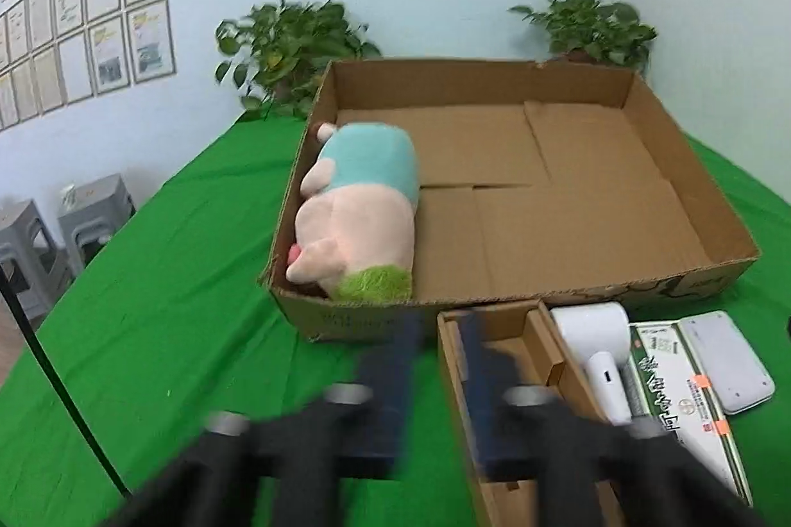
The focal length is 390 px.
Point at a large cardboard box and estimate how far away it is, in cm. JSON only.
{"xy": [678, 168], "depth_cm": 39.4}
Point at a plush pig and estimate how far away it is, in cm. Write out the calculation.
Location: (365, 212)
Opposite edges: (299, 208), (415, 216)
Size in pixels = √((415 − 299)² + (216 − 208)²) = 116 px
Actual size ≈ 8.5 cm
Depth = focal length × actual size ÷ size in pixels = 390 × 8.5 ÷ 116 = 28.6 cm
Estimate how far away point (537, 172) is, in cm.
41.6
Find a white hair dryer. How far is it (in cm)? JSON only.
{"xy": [595, 333], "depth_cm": 23.0}
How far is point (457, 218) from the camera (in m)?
0.362
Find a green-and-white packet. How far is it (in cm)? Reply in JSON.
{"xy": [673, 386], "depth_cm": 20.0}
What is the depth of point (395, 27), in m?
1.286
